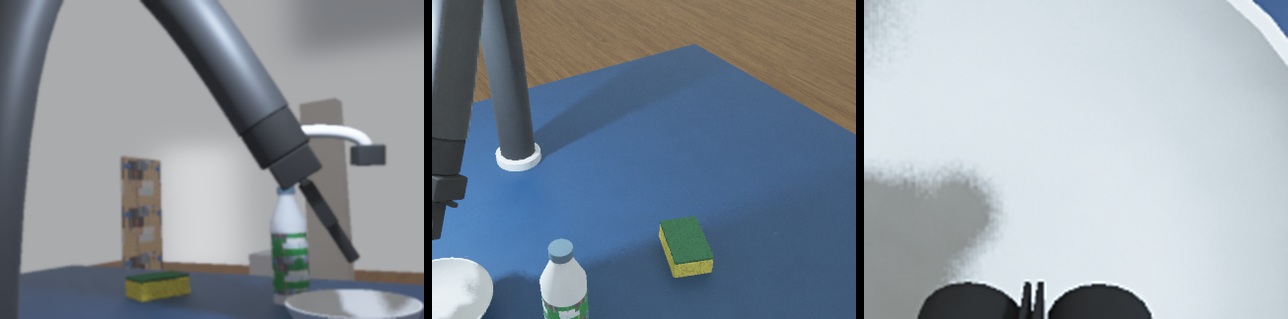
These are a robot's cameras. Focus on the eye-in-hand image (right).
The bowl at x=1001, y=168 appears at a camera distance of 7.6 in.
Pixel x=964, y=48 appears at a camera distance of 7.4 in.
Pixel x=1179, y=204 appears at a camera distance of 7.3 in.
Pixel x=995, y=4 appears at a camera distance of 7.1 in.
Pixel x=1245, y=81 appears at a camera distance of 6.5 in.
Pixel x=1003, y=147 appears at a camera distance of 7.6 in.
